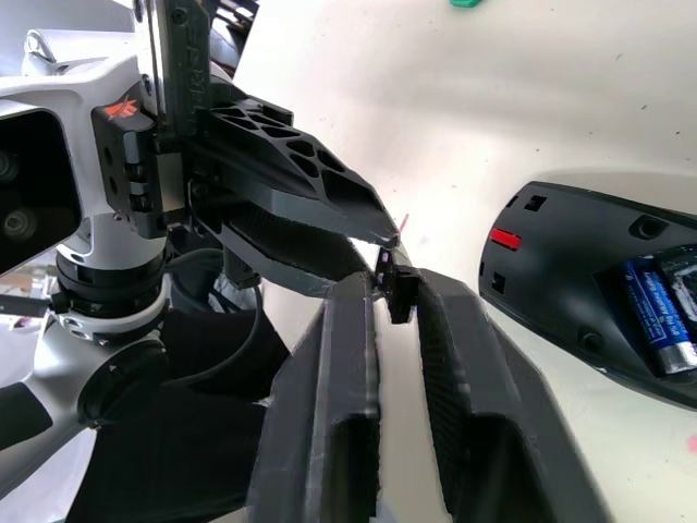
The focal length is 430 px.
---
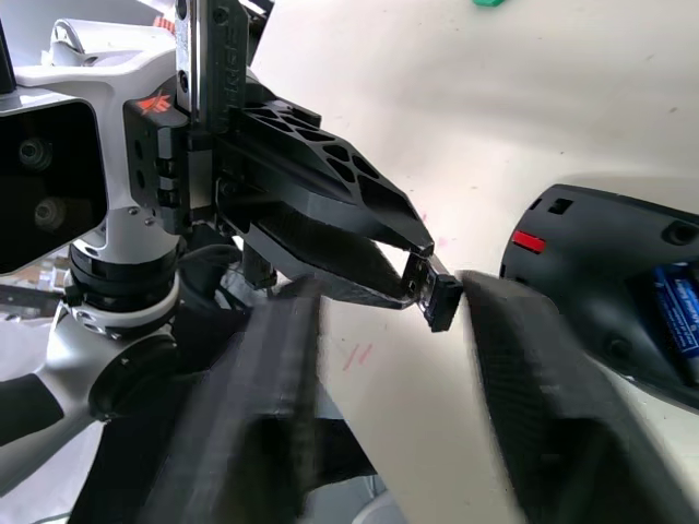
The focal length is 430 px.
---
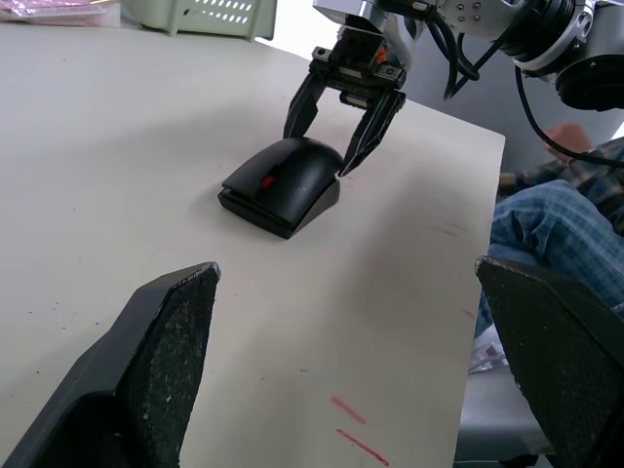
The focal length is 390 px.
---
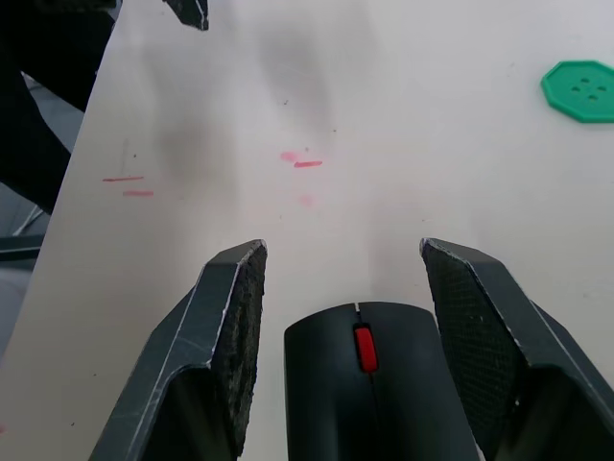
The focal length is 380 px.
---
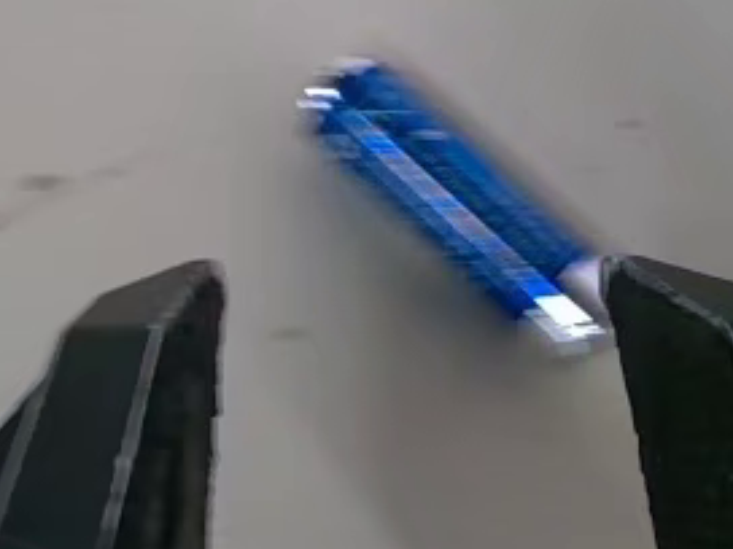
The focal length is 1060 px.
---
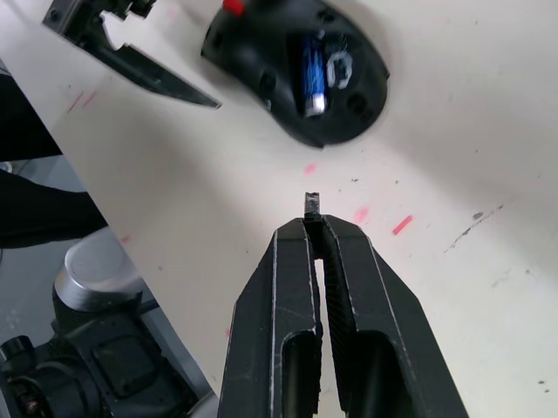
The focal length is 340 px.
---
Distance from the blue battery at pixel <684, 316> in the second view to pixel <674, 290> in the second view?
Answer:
0.8 cm
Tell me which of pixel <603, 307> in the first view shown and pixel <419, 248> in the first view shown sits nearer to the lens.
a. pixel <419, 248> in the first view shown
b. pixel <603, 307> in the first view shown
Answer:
b.
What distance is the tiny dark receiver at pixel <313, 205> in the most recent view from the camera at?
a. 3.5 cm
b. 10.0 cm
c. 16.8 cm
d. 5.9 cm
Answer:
b.
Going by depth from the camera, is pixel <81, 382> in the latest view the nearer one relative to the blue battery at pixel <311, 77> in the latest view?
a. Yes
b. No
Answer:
b.
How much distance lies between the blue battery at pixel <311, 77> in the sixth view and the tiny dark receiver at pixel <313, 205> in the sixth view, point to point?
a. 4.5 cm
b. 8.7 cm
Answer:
b.
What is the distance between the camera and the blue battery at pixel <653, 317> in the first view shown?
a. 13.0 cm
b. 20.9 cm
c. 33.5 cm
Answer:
a.
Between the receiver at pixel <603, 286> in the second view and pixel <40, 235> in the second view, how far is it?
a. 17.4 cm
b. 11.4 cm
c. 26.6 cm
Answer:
a.
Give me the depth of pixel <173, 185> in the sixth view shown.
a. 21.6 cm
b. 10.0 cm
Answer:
a.
